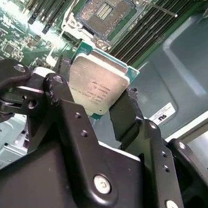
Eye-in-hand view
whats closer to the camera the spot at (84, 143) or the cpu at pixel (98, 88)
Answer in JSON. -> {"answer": "spot at (84, 143)"}
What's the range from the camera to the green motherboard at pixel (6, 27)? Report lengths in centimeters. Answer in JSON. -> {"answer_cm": 26.2}
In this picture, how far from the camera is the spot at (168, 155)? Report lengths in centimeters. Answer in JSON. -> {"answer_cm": 10.2}
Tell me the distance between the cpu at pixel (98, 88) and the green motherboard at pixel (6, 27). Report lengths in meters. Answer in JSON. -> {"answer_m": 0.192}
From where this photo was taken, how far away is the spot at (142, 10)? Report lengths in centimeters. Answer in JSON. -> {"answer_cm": 26.5}
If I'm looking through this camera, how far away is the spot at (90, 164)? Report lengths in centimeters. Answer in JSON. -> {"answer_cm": 6.8}
